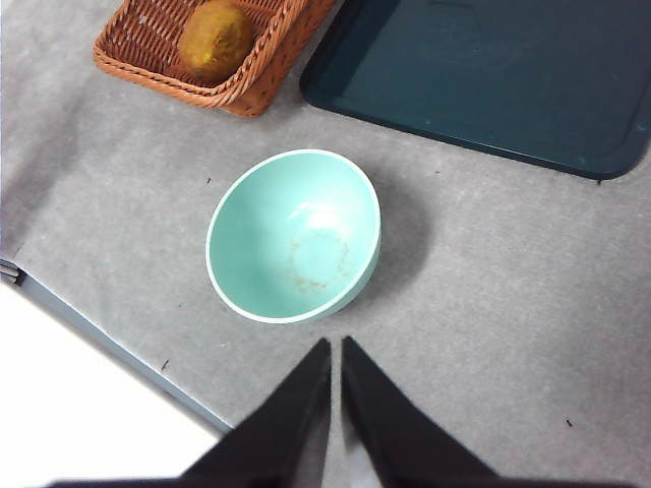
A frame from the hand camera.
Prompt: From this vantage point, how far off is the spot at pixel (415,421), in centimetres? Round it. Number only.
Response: 8

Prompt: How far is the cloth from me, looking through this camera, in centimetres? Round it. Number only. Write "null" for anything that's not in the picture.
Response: null

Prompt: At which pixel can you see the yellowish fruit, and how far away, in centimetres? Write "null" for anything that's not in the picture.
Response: (216,40), 40 cm

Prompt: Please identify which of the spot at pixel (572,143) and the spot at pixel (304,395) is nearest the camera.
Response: spot at pixel (304,395)

